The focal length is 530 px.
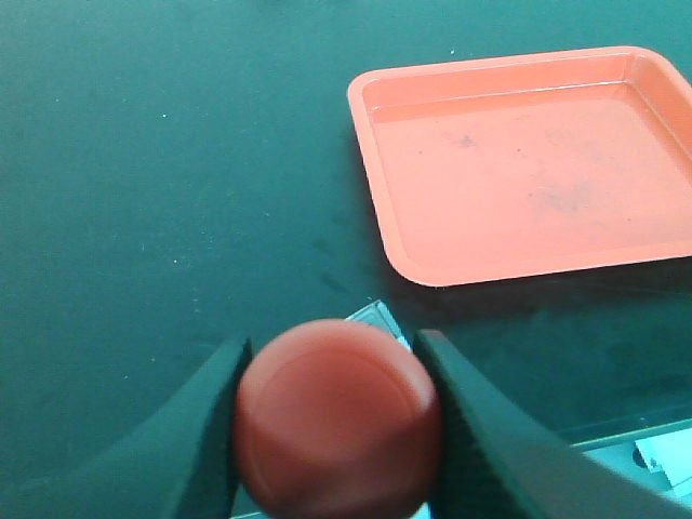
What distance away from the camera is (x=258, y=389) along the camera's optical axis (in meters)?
0.099

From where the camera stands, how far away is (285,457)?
0.094 meters

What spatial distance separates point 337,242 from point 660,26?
0.506 m

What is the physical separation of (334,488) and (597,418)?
1.085 feet

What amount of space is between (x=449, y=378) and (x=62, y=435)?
1.148 feet

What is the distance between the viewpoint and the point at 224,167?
1.680ft

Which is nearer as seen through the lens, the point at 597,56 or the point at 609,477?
the point at 609,477

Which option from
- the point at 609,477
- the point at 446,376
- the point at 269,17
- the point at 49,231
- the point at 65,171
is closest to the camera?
the point at 609,477

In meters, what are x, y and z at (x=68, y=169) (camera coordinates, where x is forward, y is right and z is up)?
(0.513, -0.255, 0.065)

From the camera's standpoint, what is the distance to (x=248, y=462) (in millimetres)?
95

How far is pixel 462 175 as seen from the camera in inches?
19.49

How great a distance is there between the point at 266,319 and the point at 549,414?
0.210 metres

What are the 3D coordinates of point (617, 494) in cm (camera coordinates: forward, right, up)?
(6.4, 3.4, -3.1)

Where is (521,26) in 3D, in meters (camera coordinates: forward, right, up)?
(0.652, 0.224, 0.256)

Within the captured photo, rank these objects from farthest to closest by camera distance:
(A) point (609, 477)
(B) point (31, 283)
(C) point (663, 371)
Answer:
(B) point (31, 283) → (C) point (663, 371) → (A) point (609, 477)

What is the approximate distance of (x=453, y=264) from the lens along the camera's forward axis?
1.427 ft

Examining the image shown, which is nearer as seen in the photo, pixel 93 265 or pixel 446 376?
pixel 446 376

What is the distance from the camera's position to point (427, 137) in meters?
0.528

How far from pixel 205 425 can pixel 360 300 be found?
1.109 ft

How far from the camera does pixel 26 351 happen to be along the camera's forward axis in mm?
397

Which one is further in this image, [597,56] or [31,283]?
[597,56]

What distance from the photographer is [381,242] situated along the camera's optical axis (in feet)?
1.481

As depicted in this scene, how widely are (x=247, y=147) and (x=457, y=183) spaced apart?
0.207 metres
